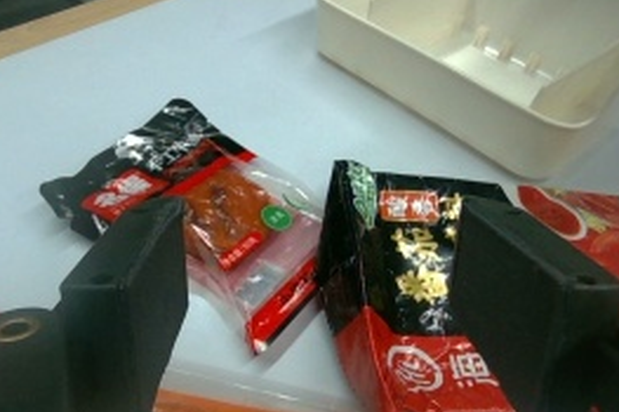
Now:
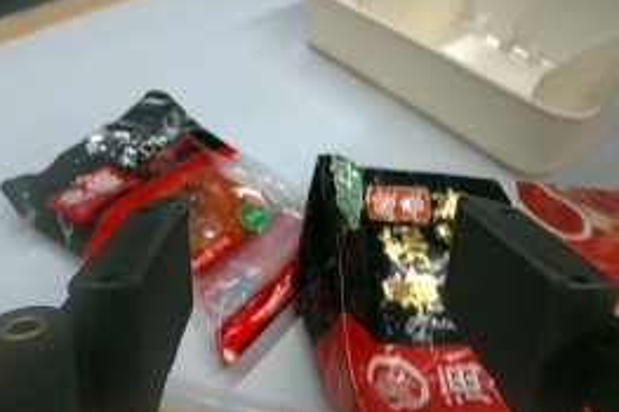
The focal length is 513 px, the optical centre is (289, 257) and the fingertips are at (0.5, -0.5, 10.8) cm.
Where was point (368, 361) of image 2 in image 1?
[387, 350]
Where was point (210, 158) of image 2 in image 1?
[232, 163]
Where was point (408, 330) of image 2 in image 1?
[422, 322]
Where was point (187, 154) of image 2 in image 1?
[210, 159]
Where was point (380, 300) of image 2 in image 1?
[395, 294]
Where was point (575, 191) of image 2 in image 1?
[571, 195]
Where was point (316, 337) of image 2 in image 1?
[338, 329]
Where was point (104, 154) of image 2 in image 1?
[132, 158]
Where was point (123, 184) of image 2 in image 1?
[152, 187]
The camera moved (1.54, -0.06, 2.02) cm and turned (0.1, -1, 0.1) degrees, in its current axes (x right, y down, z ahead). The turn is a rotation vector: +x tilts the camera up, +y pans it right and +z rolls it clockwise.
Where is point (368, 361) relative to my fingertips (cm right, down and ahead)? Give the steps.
Match in image 1: (387, 350)
Lens distortion: small
Without the rotation = (387, 350) rotated by (-0.1, 1, -0.1) degrees = (397, 351)
Parallax in x = 397 - 368 = 29 px
Pixels from centre = 397 - 289 = 108 px
Depth = (focal length × move right - pixels from centre × move ahead) / parallax = (513 × 1.54 - 108 × 2.02) / 29 = (790.02 - 218.16) / 29 = 571.86 / 29 = 19.7 cm
Right of the camera = (x - centre x) × depth / focal length = (368 - 289) × 19.7 / 513 = 3.0 cm
Down from the camera = (y - centre y) × depth / focal length = (361 - 257) × 19.7 / 513 = 4.0 cm
Offset = (right, down, depth) - fingertips = (3.0, 4.0, 19.7) - (0.5, -0.5, 10.8) = (2.5, 4.5, 8.9) cm
Would closing now pinch that exact spot? no
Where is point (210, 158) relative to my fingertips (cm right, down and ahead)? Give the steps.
Match in image 1: (232, 163)
Lens distortion: small
Without the rotation = (232, 163) rotated by (-0.1, 1, -0.1) degrees = (241, 164)
Parallax in x = 241 - 210 = 31 px
Pixels from centre = 241 - 289 = -48 px
Depth = (focal length × move right - pixels from centre × move ahead) / parallax = (513 × 1.54 - (-48) × 2.02) / 31 = (790.02 - (-96.96)) / 31 = 886.98 / 31 = 28.6 cm
Right of the camera = (x - centre x) × depth / focal length = (210 - 289) × 28.6 / 513 = -4.4 cm
Down from the camera = (y - centre y) × depth / focal length = (158 - 257) × 28.6 / 513 = -5.5 cm
Offset = (right, down, depth) - fingertips = (-4.4, -5.5, 28.6) - (0.5, -0.5, 10.8) = (-4.9, -5.0, 17.8) cm
Would closing now pinch that exact spot? no
